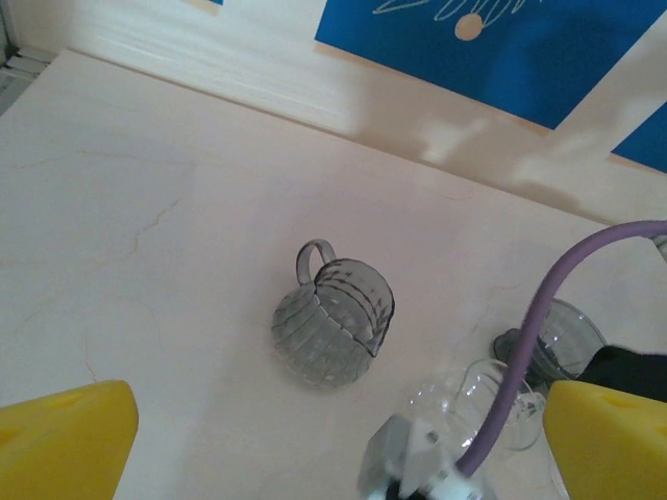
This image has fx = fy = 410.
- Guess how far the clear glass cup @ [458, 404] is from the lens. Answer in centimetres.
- About 44.1 cm.
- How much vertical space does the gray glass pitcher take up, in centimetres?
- About 9.6 cm.
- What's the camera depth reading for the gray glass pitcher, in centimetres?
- About 34.6 cm.
